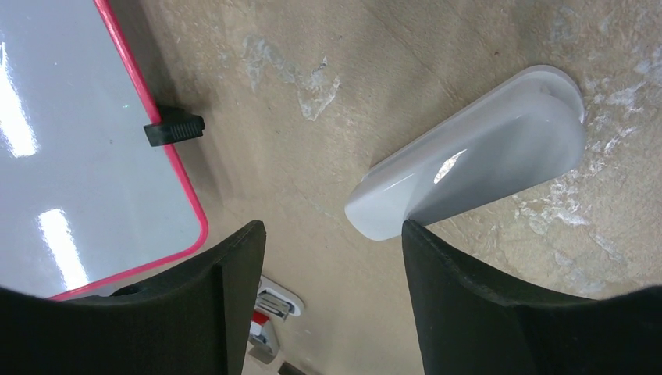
### Camera-wise, the surface at (230, 176) or the surface at (394, 219), which is closer?
The surface at (394, 219).

### Do you think the surface at (382, 348) or the surface at (638, 226) is closer to the camera?
The surface at (638, 226).

### What's the range from the camera to the surface at (266, 293), in centimetres?
Approx. 32.2 centimetres.

